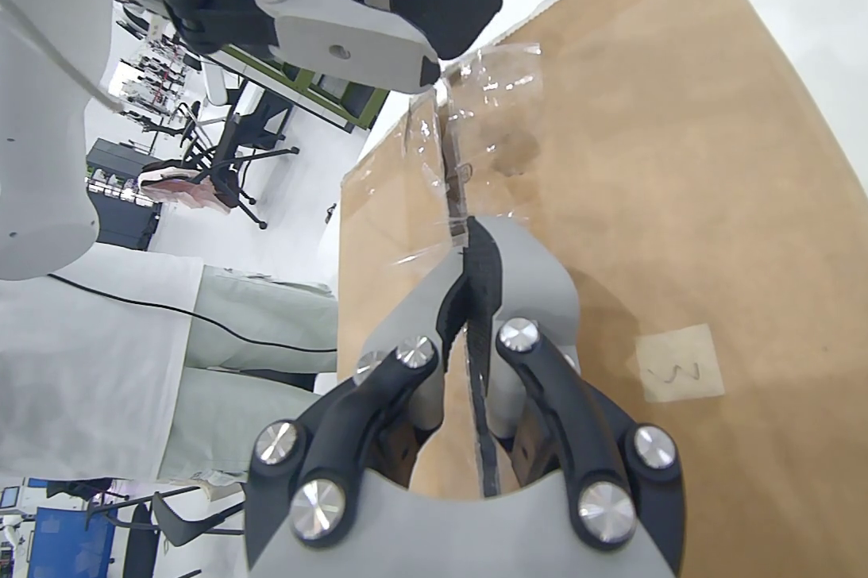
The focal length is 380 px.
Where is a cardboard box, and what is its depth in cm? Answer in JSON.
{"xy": [715, 229], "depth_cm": 10.2}
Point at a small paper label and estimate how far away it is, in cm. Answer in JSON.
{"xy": [679, 366], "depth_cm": 10.0}
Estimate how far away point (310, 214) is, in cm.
223.3
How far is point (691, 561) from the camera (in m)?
0.087
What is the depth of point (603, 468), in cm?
6.1
